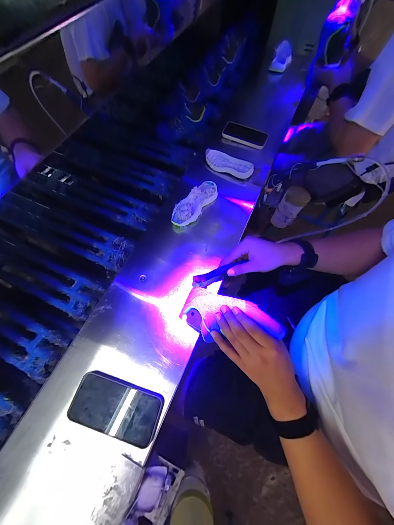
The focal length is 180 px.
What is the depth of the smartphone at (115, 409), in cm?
34.4
